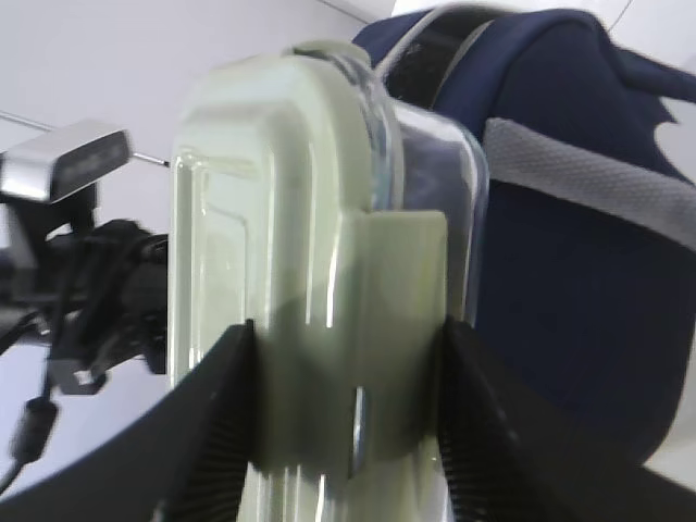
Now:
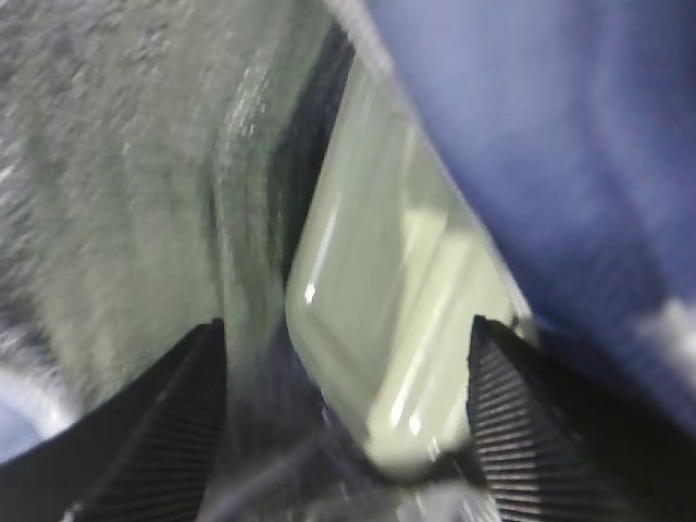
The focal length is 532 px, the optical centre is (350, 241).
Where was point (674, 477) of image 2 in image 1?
on the gripper
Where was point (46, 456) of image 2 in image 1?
on the gripper
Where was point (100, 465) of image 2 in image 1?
on the gripper
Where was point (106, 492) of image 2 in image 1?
on the gripper
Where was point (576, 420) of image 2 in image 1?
on the gripper
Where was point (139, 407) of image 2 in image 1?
on the gripper
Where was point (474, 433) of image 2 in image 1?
on the gripper
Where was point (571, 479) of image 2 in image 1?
on the gripper
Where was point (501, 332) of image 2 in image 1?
on the gripper
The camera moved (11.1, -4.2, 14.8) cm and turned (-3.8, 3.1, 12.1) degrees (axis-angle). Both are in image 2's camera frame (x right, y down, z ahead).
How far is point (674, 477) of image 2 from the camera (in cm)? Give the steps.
Same point in image 1: it moves with the camera, so can't triangulate
Depth by eye: about 6.3 cm
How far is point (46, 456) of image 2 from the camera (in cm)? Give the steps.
Same point in image 1: it moves with the camera, so can't triangulate
Depth by eye: about 7.0 cm
